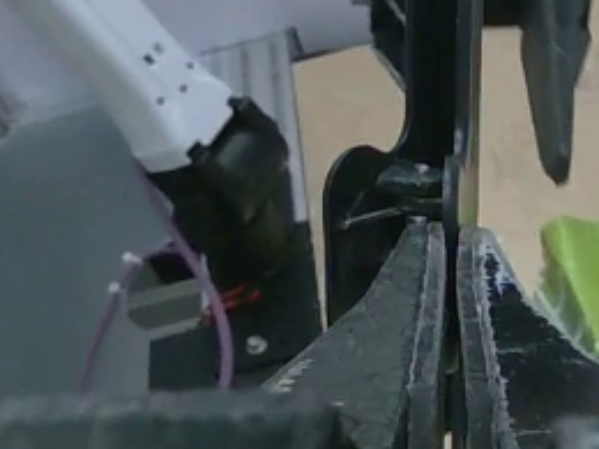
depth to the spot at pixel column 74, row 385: 707mm
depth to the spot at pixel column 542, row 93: 241mm
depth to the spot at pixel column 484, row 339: 92mm
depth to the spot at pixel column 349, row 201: 163mm
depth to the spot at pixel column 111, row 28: 568mm
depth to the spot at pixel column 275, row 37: 929mm
